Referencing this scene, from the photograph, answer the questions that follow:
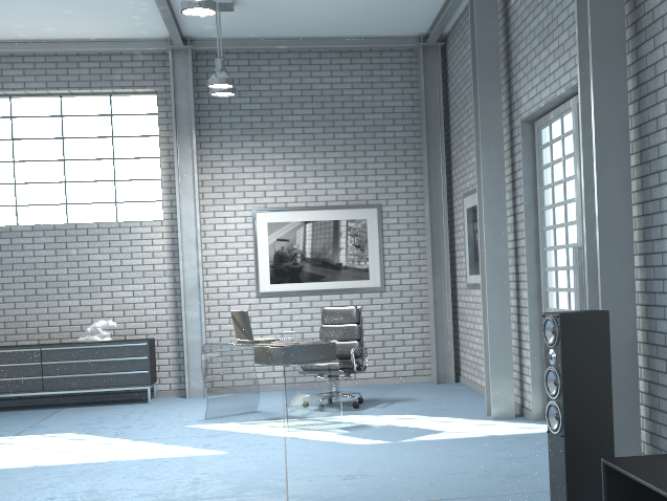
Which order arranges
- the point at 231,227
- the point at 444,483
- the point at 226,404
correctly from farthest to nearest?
the point at 231,227 > the point at 226,404 > the point at 444,483

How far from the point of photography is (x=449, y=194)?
10903mm

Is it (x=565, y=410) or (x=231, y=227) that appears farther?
(x=231, y=227)

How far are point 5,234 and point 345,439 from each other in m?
5.36

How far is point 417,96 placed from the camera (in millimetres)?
10966

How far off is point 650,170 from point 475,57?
3.34 meters

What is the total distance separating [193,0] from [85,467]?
329cm

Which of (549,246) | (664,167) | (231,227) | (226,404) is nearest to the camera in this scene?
(664,167)

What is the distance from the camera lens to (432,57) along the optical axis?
10776 mm

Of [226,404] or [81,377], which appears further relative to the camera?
[81,377]

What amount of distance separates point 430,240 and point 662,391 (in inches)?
229

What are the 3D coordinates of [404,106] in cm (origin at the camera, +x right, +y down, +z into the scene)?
(84, -168, 1096)

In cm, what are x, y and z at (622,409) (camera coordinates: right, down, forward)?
(159, 87, 497)

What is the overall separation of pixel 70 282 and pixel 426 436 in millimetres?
5231

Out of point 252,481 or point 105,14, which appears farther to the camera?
point 105,14

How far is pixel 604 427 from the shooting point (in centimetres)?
393

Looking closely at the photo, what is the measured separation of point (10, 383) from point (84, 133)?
2932mm

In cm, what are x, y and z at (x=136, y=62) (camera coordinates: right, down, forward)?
(-221, -211, 1079)

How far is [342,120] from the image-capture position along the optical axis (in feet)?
35.8

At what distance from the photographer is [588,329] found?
393 centimetres

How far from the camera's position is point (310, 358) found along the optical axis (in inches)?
310

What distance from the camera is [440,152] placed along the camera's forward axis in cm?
1074

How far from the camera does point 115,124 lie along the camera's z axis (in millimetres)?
10949
